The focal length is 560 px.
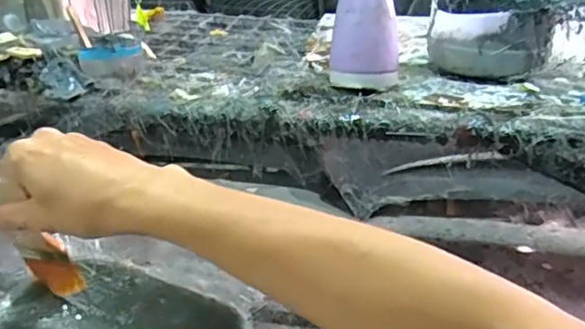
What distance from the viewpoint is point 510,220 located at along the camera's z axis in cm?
176.1

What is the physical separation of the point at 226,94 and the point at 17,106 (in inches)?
10.51

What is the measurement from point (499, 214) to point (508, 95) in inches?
46.13

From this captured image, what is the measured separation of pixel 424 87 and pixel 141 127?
35.6 centimetres

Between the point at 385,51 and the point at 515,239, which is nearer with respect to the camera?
the point at 385,51

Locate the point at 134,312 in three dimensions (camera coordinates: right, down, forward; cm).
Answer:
(-13.0, 12.1, 47.2)

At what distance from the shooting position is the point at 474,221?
1750 mm

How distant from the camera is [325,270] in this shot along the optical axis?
0.310 m

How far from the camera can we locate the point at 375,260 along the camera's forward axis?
300 mm

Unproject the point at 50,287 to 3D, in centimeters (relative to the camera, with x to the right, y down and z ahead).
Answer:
(-20.5, 10.4, 48.5)

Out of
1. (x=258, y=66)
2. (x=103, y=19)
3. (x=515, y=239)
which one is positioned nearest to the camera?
(x=258, y=66)

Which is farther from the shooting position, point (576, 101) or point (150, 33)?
point (150, 33)

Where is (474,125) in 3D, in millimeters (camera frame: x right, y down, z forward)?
(202, -44, 618)

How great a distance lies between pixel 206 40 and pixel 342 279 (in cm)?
77.7

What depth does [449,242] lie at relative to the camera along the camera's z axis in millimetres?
1602

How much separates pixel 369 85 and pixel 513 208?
1270mm

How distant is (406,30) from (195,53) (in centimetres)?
40.5

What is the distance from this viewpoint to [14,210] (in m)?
0.377

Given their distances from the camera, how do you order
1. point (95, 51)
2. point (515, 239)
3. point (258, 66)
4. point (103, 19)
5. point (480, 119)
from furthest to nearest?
point (515, 239), point (103, 19), point (258, 66), point (95, 51), point (480, 119)

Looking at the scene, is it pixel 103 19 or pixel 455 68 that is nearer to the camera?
pixel 455 68

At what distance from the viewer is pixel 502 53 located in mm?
718

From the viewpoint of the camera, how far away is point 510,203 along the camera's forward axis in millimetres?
1769

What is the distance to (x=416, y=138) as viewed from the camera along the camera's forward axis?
24.88 inches
